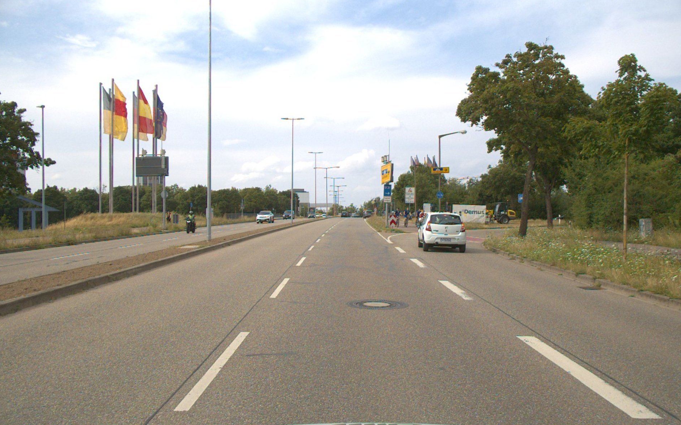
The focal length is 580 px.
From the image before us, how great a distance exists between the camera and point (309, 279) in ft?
43.3

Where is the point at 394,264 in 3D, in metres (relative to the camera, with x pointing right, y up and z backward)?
(1.59, -1.46, -16.98)

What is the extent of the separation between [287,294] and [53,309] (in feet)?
12.8

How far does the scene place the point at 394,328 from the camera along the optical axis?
24.9ft

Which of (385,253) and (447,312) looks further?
(385,253)

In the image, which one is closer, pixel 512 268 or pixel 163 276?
pixel 163 276

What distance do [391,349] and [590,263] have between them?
9.49m

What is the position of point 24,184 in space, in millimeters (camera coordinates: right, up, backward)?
(-25271, 2121, -46716)

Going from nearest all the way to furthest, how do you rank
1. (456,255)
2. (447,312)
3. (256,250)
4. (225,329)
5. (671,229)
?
(225,329)
(447,312)
(456,255)
(256,250)
(671,229)

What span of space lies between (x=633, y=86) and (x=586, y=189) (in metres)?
21.0

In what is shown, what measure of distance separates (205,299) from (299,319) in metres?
2.49

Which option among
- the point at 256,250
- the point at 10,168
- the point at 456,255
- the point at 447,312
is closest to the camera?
the point at 447,312

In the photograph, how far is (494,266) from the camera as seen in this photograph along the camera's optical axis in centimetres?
1714

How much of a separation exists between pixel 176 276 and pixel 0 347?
705cm

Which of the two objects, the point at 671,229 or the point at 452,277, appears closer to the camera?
the point at 452,277

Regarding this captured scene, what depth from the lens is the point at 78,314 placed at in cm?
846

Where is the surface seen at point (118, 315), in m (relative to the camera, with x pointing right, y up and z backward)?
(-3.22, -1.43, -8.46)

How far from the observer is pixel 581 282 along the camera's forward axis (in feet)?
43.3

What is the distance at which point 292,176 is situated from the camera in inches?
2329

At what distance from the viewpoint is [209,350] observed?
6.38m

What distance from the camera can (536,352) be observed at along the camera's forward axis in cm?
637

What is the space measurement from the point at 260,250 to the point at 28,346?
16353 mm

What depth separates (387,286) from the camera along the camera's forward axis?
12.0 meters
